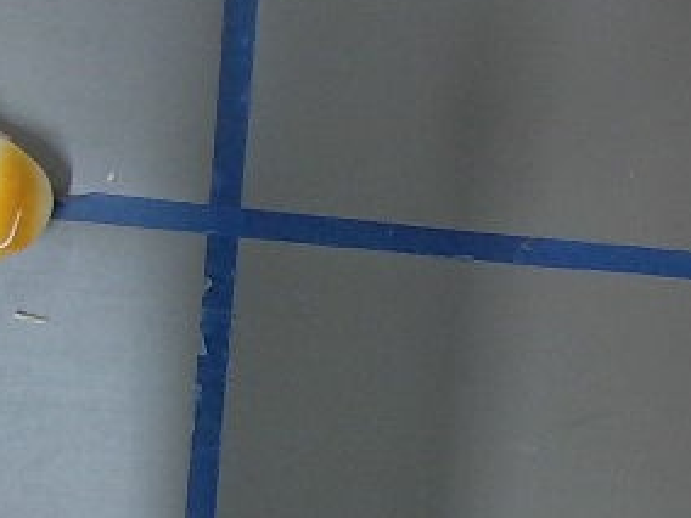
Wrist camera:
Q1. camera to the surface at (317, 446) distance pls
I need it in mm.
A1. It's 387mm away.

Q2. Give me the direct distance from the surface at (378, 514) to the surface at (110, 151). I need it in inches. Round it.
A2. The distance is about 6in.

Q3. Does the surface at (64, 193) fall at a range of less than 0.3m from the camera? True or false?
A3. False

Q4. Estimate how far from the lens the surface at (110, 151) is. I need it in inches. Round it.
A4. Looks like 14in.

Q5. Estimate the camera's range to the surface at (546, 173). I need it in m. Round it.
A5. The surface at (546, 173) sits about 0.37m away.

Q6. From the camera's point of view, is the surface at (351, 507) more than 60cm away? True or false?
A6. False

